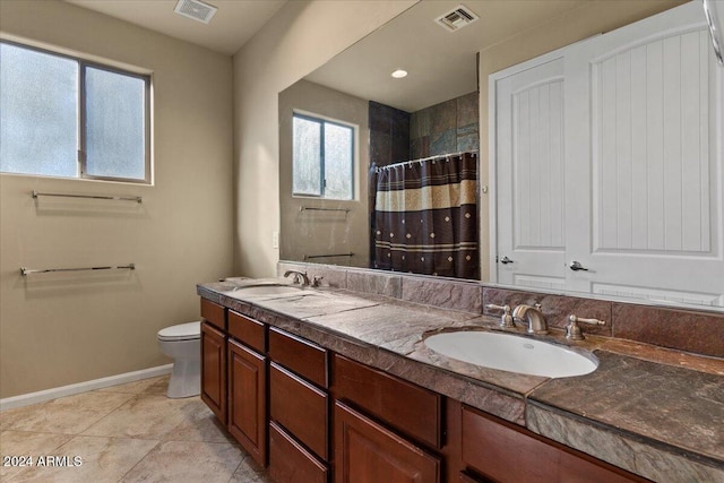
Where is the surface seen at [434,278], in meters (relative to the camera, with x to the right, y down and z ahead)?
(0.31, 0.16, 1.57)

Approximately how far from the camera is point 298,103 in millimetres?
2439

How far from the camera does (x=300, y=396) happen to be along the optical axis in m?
1.29

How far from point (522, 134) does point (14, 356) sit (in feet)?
10.4

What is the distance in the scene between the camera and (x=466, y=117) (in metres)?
1.43

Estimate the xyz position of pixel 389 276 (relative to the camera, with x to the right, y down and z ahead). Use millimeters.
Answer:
(134, 170, 1771)

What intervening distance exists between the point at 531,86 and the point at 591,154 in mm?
315

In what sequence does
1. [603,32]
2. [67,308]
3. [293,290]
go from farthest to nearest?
[67,308] > [293,290] > [603,32]

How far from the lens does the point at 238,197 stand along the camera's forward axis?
3189 mm

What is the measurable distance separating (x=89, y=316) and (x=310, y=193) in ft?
5.95

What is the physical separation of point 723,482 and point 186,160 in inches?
130

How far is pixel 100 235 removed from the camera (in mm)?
2604

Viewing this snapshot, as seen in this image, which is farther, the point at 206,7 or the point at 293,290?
the point at 206,7

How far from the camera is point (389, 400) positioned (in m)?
0.93

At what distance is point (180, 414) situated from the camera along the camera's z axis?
2264 mm

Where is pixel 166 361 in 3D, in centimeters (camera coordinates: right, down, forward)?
(-156, 96, 293)

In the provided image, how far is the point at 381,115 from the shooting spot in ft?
5.89

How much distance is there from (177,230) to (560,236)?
2768mm

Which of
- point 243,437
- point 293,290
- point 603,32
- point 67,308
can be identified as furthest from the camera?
point 67,308

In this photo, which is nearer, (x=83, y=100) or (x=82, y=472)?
(x=82, y=472)

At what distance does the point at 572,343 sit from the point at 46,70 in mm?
3398

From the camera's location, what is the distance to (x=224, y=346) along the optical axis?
73.9 inches

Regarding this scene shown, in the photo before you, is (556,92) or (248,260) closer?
(556,92)
